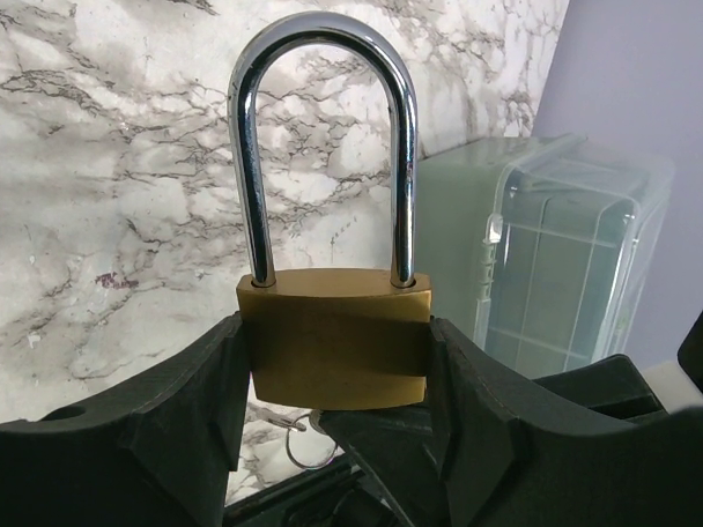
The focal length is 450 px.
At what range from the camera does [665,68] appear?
619mm

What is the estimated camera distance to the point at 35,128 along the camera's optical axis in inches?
8.66

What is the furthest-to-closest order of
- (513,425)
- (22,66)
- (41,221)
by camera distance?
(41,221) > (22,66) > (513,425)

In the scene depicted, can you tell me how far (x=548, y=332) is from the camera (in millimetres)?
413

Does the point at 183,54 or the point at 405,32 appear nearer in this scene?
the point at 183,54

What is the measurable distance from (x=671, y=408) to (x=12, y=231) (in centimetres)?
30.5

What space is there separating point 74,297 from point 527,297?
356mm

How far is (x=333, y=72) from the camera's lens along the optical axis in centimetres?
35.5

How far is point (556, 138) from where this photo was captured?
48.6cm

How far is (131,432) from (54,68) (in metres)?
0.223

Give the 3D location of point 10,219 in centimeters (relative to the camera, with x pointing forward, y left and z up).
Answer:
(22.3, 16.6, 2.2)

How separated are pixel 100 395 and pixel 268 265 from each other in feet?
0.186

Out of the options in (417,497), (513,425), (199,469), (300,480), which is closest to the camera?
(513,425)

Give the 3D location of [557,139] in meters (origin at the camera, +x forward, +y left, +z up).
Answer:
(0.475, -0.219, 0.132)

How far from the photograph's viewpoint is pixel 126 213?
0.866 feet

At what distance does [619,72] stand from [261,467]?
710mm

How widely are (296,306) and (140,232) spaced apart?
184 mm

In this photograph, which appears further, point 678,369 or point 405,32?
point 405,32

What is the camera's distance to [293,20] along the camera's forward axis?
0.326 ft

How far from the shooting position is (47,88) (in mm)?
220

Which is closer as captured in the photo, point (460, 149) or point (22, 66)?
point (22, 66)

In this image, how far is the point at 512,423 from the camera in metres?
0.064

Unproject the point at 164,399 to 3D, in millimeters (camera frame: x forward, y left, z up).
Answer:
(81, 34, -24)
